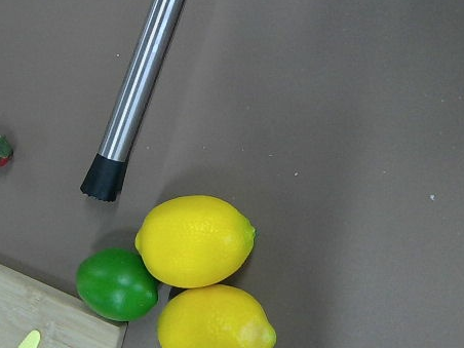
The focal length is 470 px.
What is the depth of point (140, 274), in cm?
36.9
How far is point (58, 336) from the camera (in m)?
0.409
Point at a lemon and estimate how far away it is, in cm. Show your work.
Location: (193, 240)
Edges: (145, 265), (243, 214)
Apparent size = sqrt((243 - 145)^2 + (265 - 214)^2) = 110 px
Actual size ≈ 8.1 cm
Depth = focal length * actual size / apparent size = 470 * 8.1 / 110 = 34.6 cm
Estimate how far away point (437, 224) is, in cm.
34.2
